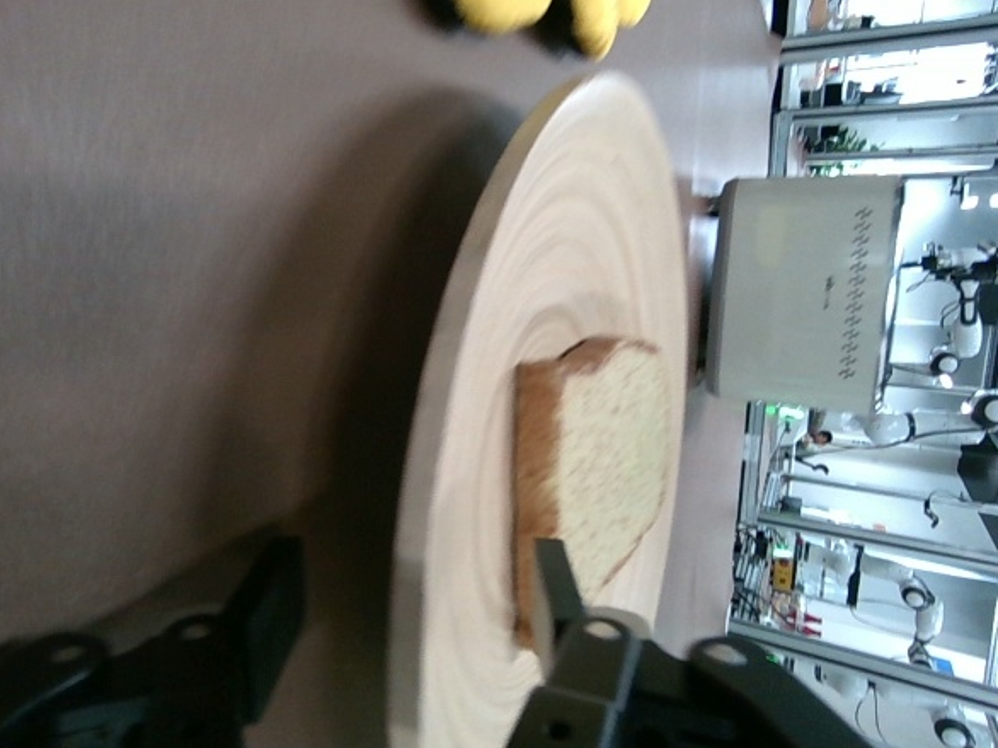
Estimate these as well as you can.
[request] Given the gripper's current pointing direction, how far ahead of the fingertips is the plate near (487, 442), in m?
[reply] 0.071 metres.
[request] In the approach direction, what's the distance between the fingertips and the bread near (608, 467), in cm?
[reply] 12.9 centimetres.
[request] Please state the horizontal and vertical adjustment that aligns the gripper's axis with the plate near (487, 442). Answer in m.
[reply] Right: 0.021 metres, up: 0.022 metres.
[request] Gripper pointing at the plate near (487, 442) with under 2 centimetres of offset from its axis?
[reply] No.
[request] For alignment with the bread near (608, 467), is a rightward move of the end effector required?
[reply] Yes.
